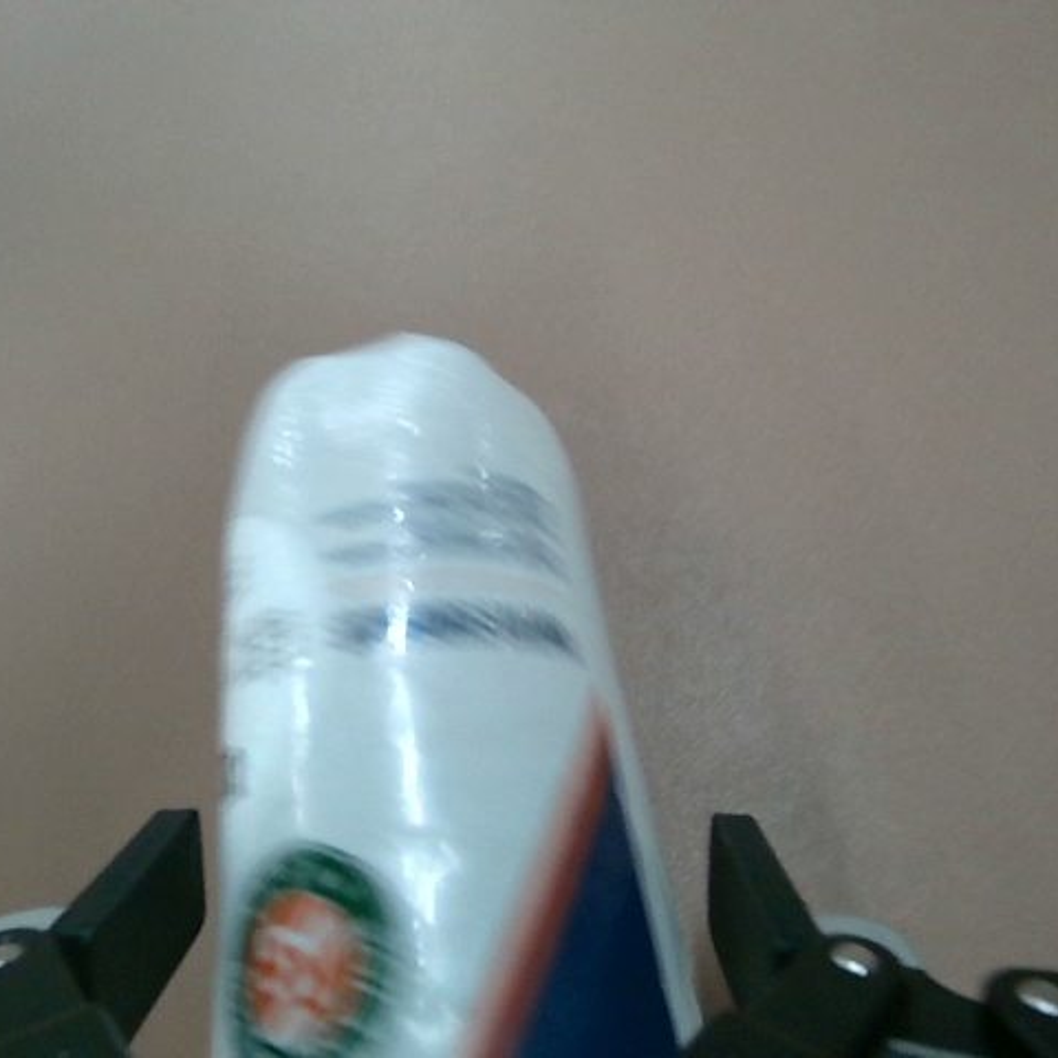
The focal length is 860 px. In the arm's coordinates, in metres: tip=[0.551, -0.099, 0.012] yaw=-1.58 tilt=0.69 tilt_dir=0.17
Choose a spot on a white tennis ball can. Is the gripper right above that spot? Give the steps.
White tennis ball can: pixel (426, 748)
Going straight down, the gripper lands at: (455, 861)
Error right in the image: about 0.009 m (measured in the arm's xy plane; from this camera angle, the point appears left of the landing spot)
Error up in the image: about 0.001 m
Image right, in the arm's axes = (cos(yaw), sin(yaw)) = (cos(-1.58), sin(-1.58)) = (-0.009, -1.000)
Image up, in the arm's axes = (-sin(yaw), cos(yaw)) = (1.000, -0.009)
Move = error right * image right + error up * image up = 0.009 * (-0.009, -1.000) + 0.001 * (1.000, -0.009) = (0.001, -0.009) m
Goal = tip + move = (0.551, -0.099) + (0.001, -0.009) = (0.552, -0.108) m
Length of the move = sqrt(0.001^2 + (-0.009)^2) = 0.009 m
Lined up (within 0.02 m)? 0.009 < 0.02, so yes
